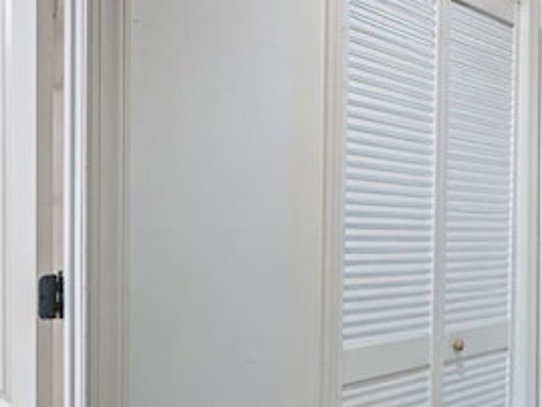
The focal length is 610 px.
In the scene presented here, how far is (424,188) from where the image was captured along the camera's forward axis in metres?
1.75

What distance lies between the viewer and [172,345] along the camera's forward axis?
1190mm

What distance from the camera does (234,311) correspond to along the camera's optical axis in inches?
50.5

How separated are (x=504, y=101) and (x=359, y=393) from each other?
1078 mm

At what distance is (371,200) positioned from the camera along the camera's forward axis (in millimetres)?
1593

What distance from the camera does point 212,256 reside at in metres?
1.25

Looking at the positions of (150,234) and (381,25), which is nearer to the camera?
(150,234)

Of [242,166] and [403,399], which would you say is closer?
[242,166]

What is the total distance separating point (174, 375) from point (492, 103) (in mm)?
1364

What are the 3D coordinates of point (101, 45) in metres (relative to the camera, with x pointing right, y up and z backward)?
(-0.31, 0.29, -1.13)

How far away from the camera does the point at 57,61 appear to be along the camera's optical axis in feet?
4.01

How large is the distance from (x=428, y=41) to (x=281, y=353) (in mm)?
983

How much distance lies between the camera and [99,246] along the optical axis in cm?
111

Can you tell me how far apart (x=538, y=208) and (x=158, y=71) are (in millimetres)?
1446

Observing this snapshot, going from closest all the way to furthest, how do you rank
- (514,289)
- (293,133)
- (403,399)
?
(293,133) → (403,399) → (514,289)

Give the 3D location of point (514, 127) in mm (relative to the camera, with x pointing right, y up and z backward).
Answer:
(798, 244, -2061)

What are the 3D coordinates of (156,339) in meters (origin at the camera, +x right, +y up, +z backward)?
(-0.22, -0.27, -1.17)

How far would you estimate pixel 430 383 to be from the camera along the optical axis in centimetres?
175

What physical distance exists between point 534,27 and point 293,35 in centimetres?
108

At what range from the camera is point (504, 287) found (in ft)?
6.66

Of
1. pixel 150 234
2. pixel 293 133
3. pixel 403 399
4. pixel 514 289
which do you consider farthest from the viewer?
pixel 514 289

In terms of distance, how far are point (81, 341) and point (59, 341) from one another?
5.1 inches

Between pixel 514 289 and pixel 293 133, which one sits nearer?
pixel 293 133
